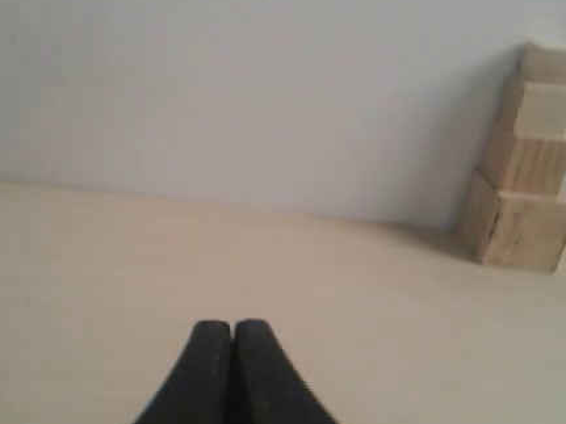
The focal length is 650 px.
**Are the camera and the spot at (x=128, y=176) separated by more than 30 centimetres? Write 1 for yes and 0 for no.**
1

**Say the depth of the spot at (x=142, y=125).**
The estimated depth of the spot at (x=142, y=125) from the camera is 64.8 centimetres.

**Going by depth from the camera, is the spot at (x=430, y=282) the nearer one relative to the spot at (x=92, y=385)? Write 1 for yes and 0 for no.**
0

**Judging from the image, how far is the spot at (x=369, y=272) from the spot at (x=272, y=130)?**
The direct distance between the spot at (x=369, y=272) and the spot at (x=272, y=130) works out to 17.2 centimetres.

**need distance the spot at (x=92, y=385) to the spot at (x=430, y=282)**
Between the spot at (x=92, y=385) and the spot at (x=430, y=282), the distance is 32.9 centimetres.

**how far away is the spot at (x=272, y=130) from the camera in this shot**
From the lens, the spot at (x=272, y=130) is about 66.0 centimetres away.

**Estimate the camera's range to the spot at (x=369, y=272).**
From where the picture was taken, the spot at (x=369, y=272) is about 61.7 centimetres away.

